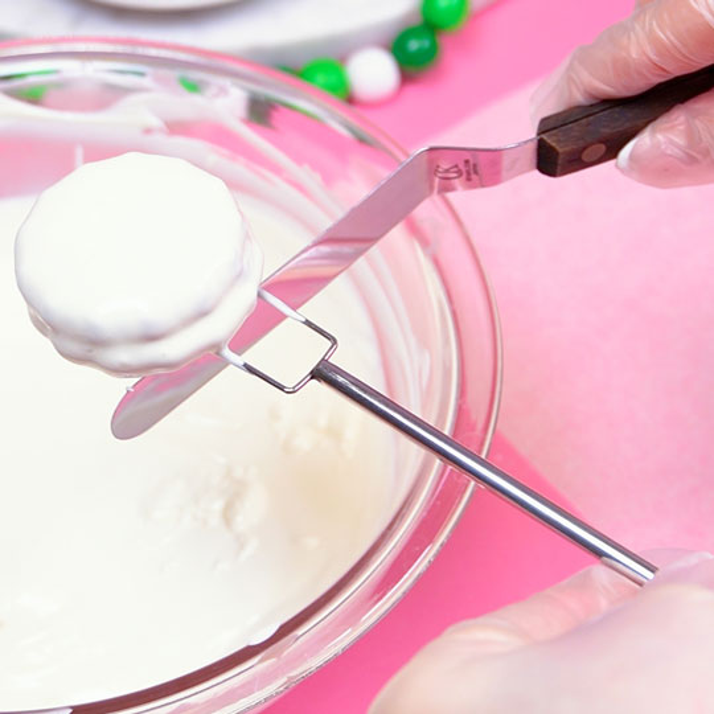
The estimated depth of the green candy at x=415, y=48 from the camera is 0.52m.
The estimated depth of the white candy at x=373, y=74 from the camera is 0.52m.
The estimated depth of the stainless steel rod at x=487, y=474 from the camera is 0.35m.
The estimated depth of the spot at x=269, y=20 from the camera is 0.52m.
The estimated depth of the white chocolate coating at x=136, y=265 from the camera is 0.34m.
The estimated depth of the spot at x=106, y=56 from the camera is 0.46m.
